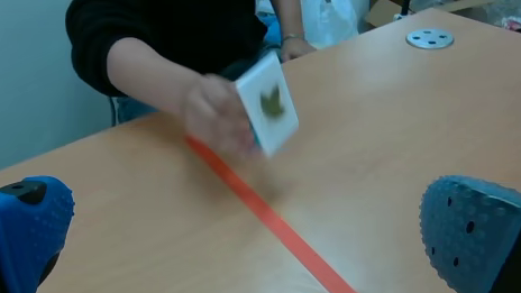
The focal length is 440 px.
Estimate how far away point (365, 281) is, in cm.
40.9
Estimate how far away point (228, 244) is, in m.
0.46
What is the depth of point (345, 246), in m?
0.44
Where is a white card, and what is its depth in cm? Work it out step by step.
Location: (262, 88)
Opposite edges: (254, 65), (285, 141)
Apparent span = √((285 - 254)² + (141 - 65)²) = 82 px
Actual span ≈ 9.0 cm
Distance from the camera = focal length × actual span / apparent span = 440 × 9.0 / 82 = 48.3 cm
